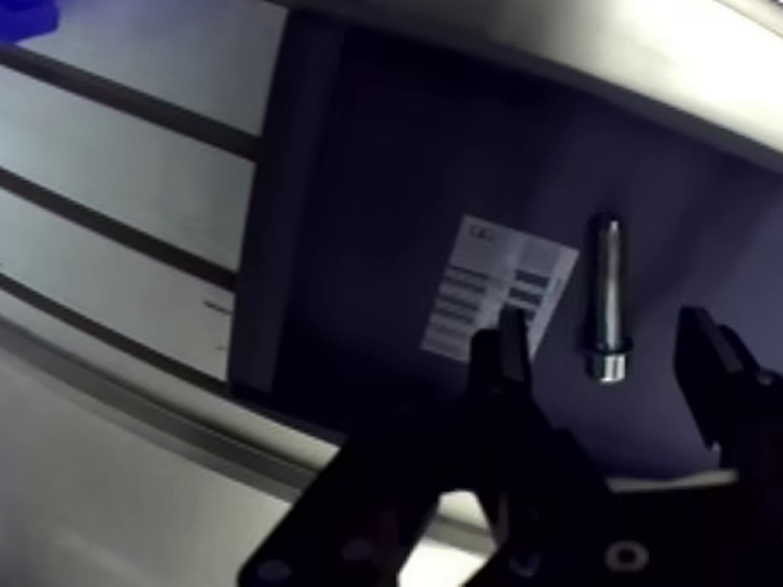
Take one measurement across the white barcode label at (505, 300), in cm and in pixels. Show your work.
Physical size ≈ 3.6 cm
Edges: (442, 280), (551, 316)
Size in the image = √((551 - 442)² + (316 - 280)²) = 115 px
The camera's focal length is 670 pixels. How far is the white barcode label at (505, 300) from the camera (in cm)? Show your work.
Depth = focal length × physical size / size in the image = 670 × 3.6 / 115 = 21.0 cm
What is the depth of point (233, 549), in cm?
27.3
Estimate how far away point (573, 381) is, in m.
0.219
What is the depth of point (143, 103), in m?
0.195
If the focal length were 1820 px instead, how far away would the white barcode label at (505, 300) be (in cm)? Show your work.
Depth = focal length × physical size / size in the image = 1820 × 3.6 / 115 = 57.0 cm
